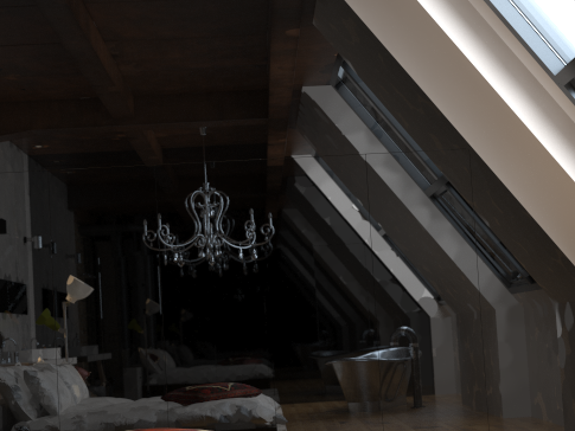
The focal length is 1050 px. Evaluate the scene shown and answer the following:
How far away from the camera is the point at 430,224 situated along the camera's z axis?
6610mm

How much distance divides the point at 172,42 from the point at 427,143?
173cm

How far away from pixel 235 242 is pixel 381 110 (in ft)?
4.08

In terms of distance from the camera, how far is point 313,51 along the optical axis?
22.0 ft

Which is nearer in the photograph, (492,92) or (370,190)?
(492,92)

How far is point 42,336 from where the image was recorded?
6.47 metres

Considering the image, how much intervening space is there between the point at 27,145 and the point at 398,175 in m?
2.32

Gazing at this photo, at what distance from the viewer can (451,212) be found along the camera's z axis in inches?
261

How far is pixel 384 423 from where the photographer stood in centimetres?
646

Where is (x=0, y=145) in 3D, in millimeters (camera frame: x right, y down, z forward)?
(-1778, -434, 6603)

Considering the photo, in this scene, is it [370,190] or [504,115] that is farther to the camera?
[370,190]

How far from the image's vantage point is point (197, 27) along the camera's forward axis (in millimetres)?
6713

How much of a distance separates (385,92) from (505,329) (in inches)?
66.0

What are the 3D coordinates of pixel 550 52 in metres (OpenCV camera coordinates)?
(1.34, -0.82, 5.34)

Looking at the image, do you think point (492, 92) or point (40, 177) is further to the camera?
point (40, 177)

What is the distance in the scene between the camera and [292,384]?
647 cm

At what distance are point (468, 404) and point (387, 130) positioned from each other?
180 cm

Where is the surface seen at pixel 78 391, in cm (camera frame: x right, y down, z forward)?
(-128, 108, 644)

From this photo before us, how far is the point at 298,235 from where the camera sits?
6580 millimetres

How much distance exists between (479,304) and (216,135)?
197 cm

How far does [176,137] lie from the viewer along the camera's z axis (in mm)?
6634
